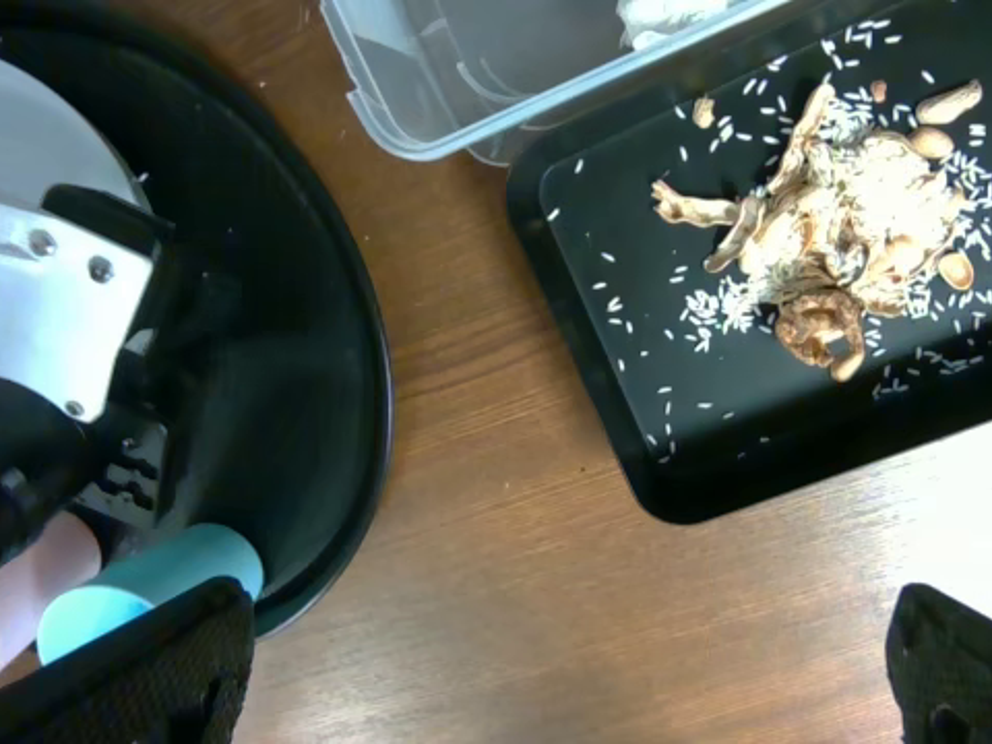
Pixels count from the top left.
Which way should I jog the tool to line it up with the blue cup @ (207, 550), left or right?
=> left
After going 40 centimetres forward, am I still short of the blue cup? (Y/N)
=> N
